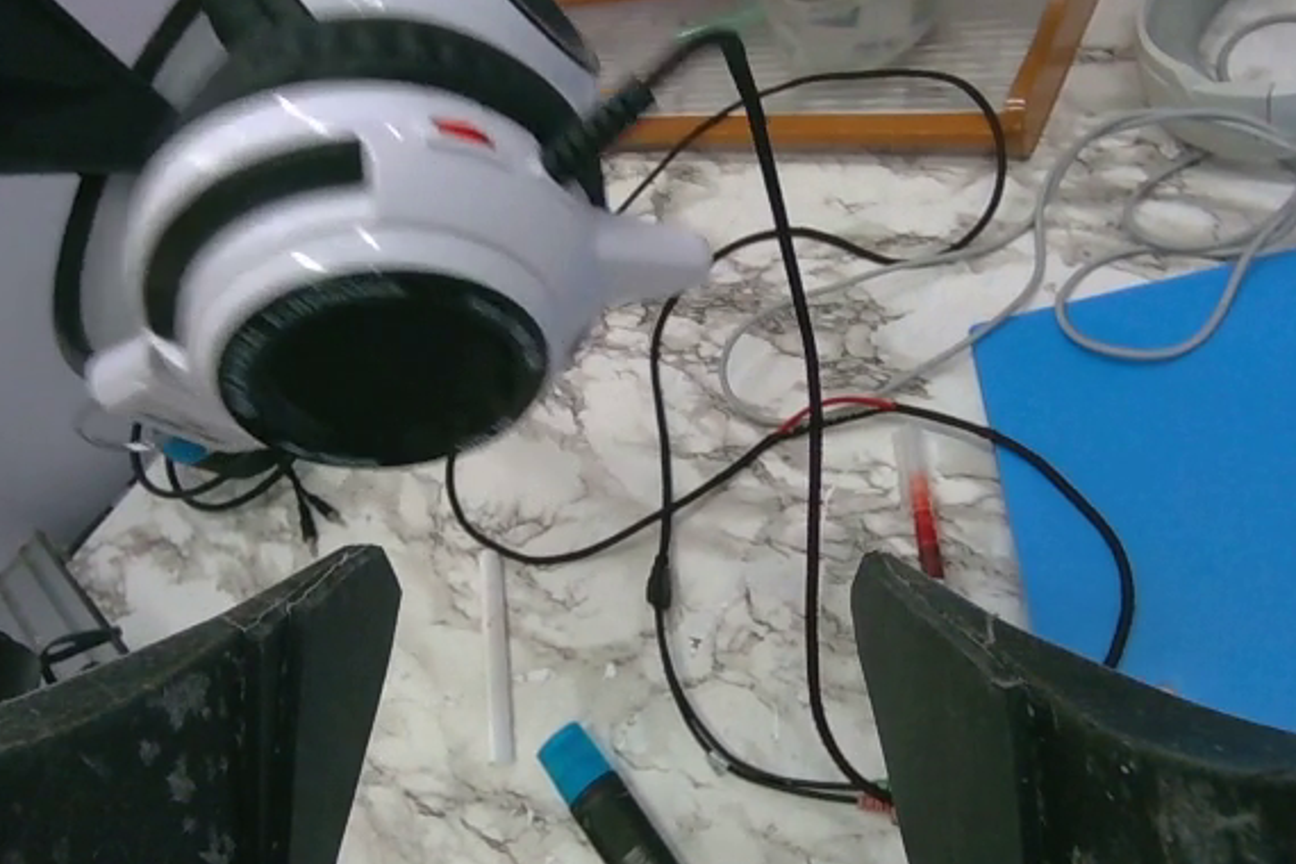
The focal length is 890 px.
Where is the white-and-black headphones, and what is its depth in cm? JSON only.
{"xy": [351, 260], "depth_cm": 15.4}
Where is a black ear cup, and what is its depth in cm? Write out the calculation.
Position in the image: (355, 48)
Edge pixels: (221, 67), (548, 84)
Size in pixels = √((548 − 221)² + (84 − 67)²) = 327 px
True size ≈ 6.1 cm
Distance = focal length × true size ÷ size in pixels = 890 × 6.1 ÷ 327 = 16.6 cm
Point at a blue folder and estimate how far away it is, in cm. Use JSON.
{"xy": [1219, 458], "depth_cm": 36.2}
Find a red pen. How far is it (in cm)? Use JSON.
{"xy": [912, 464], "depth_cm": 43.2}
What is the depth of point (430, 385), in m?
0.186
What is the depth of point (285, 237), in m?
0.155
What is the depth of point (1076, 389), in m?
0.409
